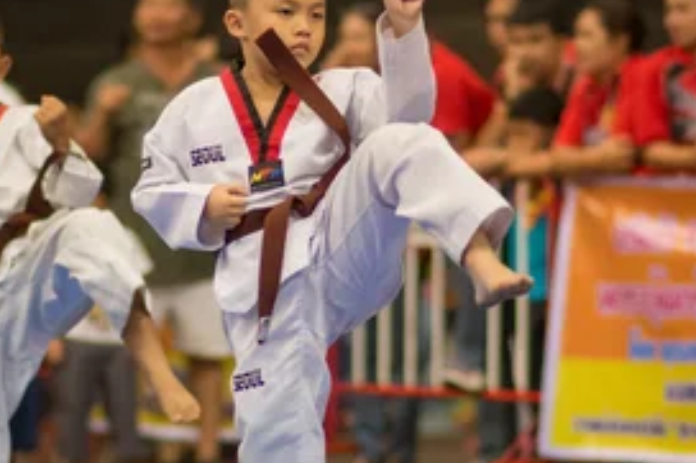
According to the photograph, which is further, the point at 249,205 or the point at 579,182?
the point at 579,182

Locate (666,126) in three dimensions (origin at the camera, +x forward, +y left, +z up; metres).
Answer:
(10.49, -1.23, 0.41)

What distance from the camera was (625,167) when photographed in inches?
417

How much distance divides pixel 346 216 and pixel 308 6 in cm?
50

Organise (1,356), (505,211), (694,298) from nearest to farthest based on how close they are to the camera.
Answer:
(505,211)
(1,356)
(694,298)

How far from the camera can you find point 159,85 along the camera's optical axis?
39.0ft

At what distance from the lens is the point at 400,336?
1205 cm

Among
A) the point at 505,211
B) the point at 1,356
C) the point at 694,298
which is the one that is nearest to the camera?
the point at 505,211

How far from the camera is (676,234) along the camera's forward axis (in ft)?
34.6

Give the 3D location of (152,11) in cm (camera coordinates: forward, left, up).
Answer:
(1176, 85, 96)

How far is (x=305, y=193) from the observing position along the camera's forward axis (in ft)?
19.8

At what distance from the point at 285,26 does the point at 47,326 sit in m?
1.92

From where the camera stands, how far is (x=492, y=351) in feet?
36.9

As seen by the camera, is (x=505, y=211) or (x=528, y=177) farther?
(x=528, y=177)

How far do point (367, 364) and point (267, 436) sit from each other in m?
6.04

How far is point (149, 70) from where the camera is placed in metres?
12.0

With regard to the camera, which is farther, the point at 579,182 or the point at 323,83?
the point at 579,182

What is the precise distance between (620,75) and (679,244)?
2.34 ft

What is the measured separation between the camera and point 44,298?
299 inches

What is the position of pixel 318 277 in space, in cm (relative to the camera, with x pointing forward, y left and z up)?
(601, 7, -10)

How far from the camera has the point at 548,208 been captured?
36.5ft

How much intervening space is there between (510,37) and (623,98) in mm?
1045

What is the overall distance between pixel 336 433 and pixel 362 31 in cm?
212
